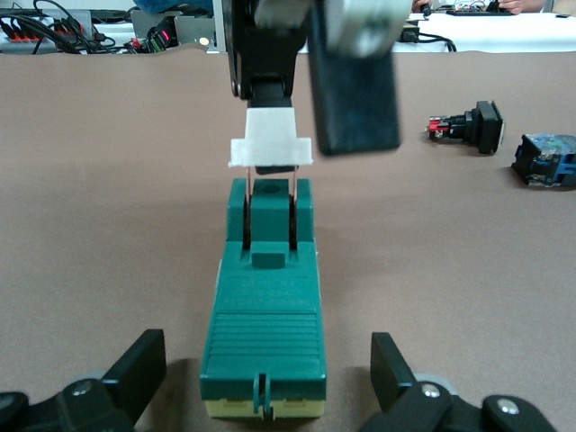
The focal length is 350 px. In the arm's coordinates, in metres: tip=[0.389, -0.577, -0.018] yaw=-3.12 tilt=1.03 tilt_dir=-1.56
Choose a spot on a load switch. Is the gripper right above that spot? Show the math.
Load switch: at (266, 306)
Where the gripper would land: (268, 351)
Offset right in the image ~ 0.001 m
Offset up in the image ~ -0.004 m
Image right, in the arm's axes = (cos(yaw), sin(yaw)) = (cos(-3.12), sin(-3.12)) = (-1.000, -0.022)
Image up, in the arm's axes = (-sin(yaw), cos(yaw)) = (0.022, -1.000)
Move = offset right * image right + offset up * image up = 0.001 * (-1.000, -0.022) + (-0.004) * (0.022, -1.000) = (-0.001, 0.004) m
New position = tip + move = (0.389, -0.577) + (-0.001, 0.004) = (0.388, -0.573) m
Distance to move = sqrt((-0.001)**2 + 0.004**2) = 0.004 m
Lined up (within 0.02 m)? 0.004 < 0.02, so yes
